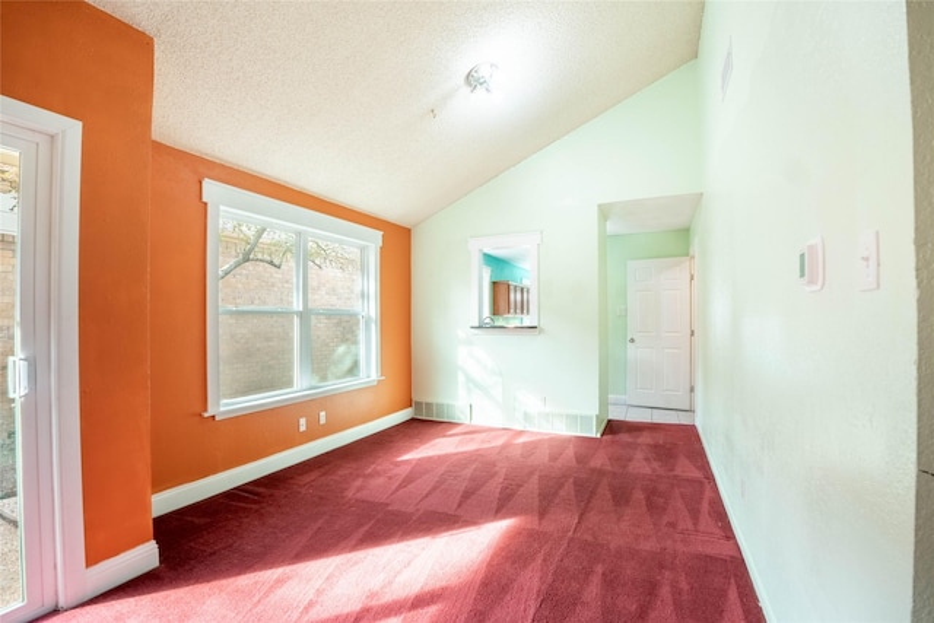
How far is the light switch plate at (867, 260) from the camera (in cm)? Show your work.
Edges: (868, 231), (869, 291)
Actual span ≈ 12.1 cm
Span in the image = √((869 − 868)² + (291 − 231)²) = 60 px
Focal length ≈ 400 px
Depth = focal length × actual span ÷ span in the image = 400 × 12.1 ÷ 60 = 80.7 cm
